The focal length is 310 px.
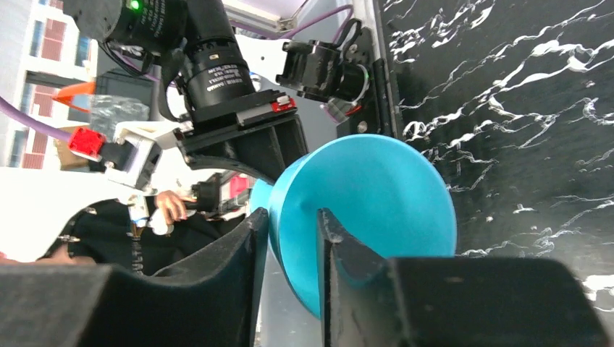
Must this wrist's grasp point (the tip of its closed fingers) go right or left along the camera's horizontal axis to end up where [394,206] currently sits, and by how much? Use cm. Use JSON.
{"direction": "right", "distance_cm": 5.3}

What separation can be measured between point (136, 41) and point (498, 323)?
25.8cm

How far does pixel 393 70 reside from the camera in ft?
1.570

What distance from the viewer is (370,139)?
158 millimetres

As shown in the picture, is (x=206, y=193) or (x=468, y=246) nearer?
(x=468, y=246)

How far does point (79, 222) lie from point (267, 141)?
3.851 feet

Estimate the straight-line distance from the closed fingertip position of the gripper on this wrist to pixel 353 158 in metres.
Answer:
0.042

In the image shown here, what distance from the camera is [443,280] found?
0.106ft

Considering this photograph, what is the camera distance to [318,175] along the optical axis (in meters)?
0.157

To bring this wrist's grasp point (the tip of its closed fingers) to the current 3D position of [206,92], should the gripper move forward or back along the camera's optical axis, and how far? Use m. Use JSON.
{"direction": "forward", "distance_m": 0.105}

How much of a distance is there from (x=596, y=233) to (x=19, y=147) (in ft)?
9.229

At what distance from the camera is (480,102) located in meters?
0.356

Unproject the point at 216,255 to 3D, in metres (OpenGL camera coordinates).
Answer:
(-0.025, -0.022, -0.086)

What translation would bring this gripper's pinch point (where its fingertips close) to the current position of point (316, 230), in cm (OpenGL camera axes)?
(1.2, -0.9, -0.5)

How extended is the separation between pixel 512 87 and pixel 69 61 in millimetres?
3000

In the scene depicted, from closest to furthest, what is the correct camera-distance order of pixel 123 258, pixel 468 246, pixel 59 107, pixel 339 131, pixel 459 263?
pixel 459 263 → pixel 468 246 → pixel 339 131 → pixel 123 258 → pixel 59 107

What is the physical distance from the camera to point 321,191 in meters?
0.160

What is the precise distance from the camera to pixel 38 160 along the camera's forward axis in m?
2.094

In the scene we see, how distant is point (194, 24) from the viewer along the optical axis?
10.00 inches

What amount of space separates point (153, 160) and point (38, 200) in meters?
2.156

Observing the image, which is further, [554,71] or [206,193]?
[206,193]

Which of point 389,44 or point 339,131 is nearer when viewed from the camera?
point 389,44

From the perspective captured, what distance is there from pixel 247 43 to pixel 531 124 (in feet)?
1.247

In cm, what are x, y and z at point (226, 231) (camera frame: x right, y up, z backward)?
(-29.9, -20.3, -115.6)

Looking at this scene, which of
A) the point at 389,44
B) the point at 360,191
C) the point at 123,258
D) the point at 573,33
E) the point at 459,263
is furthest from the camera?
the point at 123,258

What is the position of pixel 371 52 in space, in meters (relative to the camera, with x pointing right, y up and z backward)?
(0.106, 0.207, -0.520)

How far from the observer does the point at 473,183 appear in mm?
356
